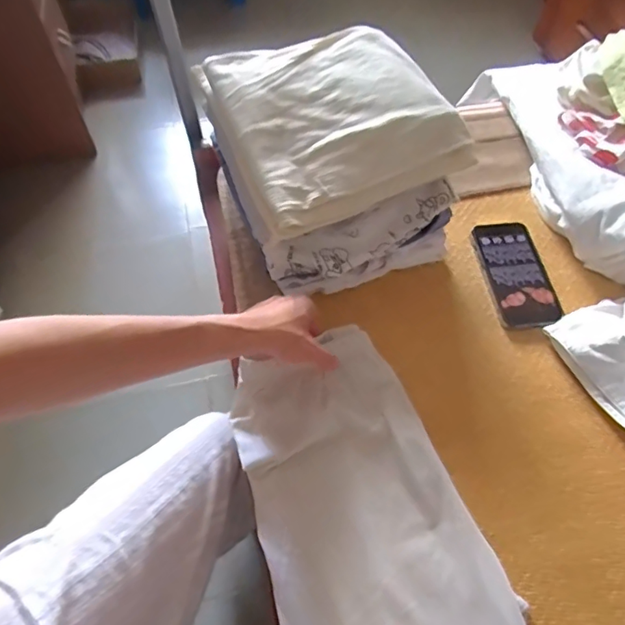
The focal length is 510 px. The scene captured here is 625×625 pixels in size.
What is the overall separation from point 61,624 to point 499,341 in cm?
48.9

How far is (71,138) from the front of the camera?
1.618 m

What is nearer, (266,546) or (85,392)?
(85,392)

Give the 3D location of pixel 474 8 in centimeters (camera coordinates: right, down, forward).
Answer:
(51.5, -96.4, 160.7)

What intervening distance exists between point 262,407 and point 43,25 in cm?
123.4

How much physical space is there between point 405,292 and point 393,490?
0.227 m

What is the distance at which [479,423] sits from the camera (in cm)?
52.8

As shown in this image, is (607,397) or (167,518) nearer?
(167,518)

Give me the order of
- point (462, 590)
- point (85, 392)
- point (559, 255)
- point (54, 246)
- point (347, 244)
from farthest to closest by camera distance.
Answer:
point (54, 246)
point (559, 255)
point (347, 244)
point (462, 590)
point (85, 392)

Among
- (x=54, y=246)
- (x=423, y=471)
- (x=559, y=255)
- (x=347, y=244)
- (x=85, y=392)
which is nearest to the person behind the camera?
(x=85, y=392)

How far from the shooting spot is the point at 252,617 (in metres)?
0.829

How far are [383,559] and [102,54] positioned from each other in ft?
5.358

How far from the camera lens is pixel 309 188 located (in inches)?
20.05

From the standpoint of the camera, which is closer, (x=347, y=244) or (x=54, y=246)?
(x=347, y=244)

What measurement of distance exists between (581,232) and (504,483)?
0.304 metres

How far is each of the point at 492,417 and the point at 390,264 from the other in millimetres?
201

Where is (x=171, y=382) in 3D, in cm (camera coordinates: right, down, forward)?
(-28.6, 14.1, 102.4)

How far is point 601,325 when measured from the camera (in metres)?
0.551

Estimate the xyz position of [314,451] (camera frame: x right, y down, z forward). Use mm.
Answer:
(2, 135, 492)

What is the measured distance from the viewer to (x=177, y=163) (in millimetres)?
1364

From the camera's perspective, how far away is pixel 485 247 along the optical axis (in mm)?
628

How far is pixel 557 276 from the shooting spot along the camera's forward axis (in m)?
0.615

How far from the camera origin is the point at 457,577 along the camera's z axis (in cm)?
44.1
